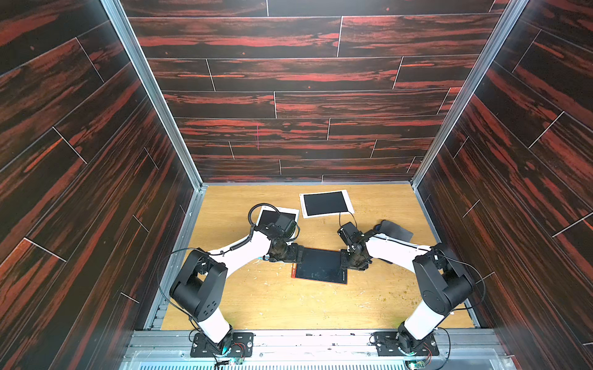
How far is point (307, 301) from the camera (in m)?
0.85
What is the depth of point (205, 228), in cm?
104.4
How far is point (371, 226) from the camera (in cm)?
104.8
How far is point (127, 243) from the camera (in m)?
0.75
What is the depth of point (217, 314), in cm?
56.7
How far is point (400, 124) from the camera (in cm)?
98.2
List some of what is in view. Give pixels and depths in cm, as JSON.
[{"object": "red drawing tablet", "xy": [322, 267], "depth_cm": 90.9}, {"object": "aluminium front rail", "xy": [274, 350], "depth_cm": 74.7}]
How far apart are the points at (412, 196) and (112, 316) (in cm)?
130.9
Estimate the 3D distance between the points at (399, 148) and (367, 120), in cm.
24.3
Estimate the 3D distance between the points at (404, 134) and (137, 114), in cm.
107.0
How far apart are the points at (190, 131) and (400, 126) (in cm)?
92.1
